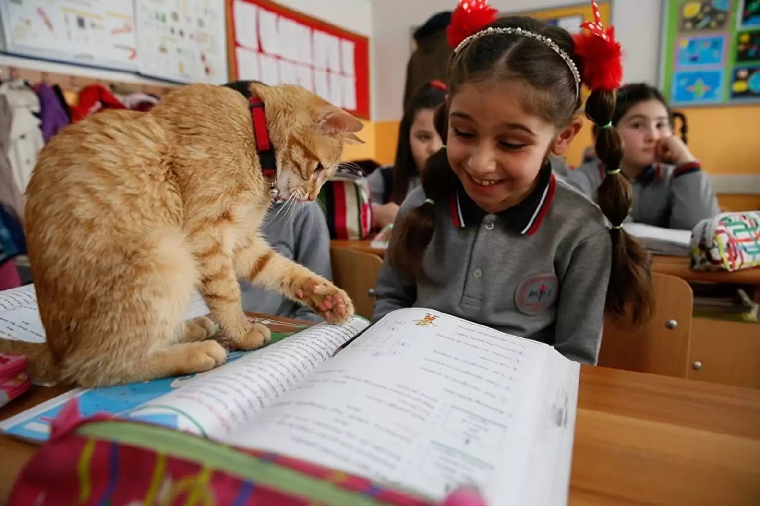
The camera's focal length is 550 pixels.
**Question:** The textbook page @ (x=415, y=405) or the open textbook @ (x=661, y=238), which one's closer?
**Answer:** Looks like the textbook page.

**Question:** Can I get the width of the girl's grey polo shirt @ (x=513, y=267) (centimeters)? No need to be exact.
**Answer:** Best guess: 30 cm.

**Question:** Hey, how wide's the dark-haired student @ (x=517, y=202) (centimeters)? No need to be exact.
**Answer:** I'd estimate 29 cm.

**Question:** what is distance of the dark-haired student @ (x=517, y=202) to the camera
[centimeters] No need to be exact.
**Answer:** That's 74 cm.

